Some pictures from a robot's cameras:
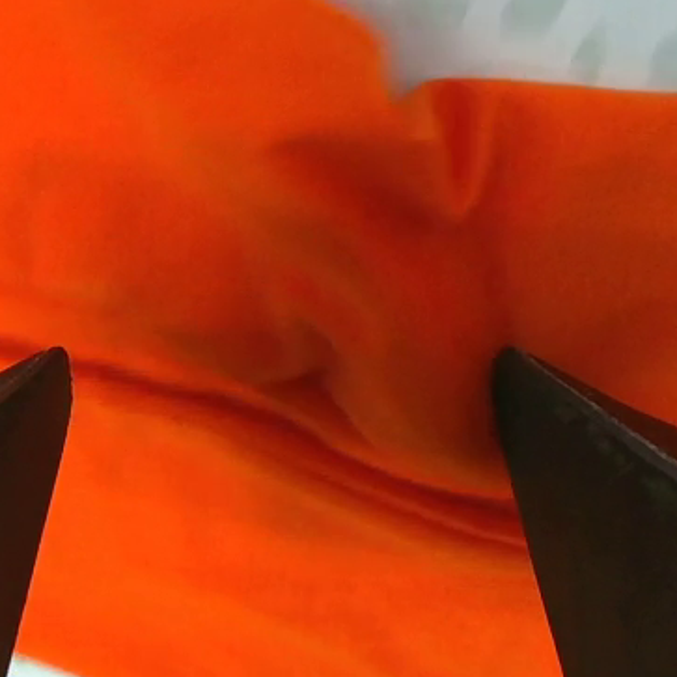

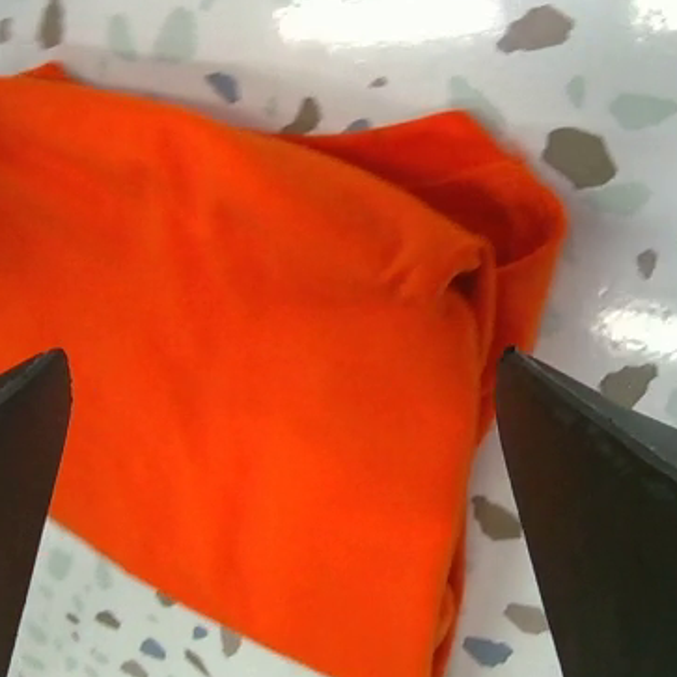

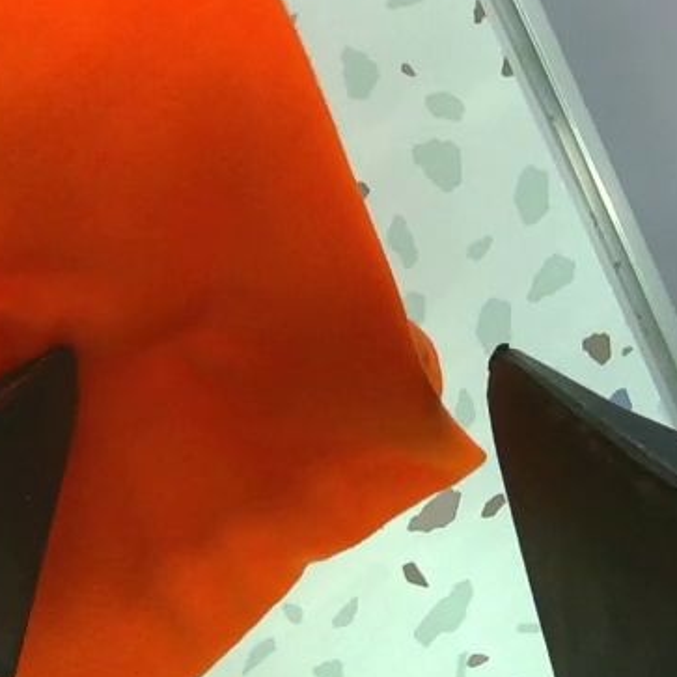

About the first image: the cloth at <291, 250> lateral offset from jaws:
Right 0.1 inches.
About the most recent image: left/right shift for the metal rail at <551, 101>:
Right 3.7 inches.
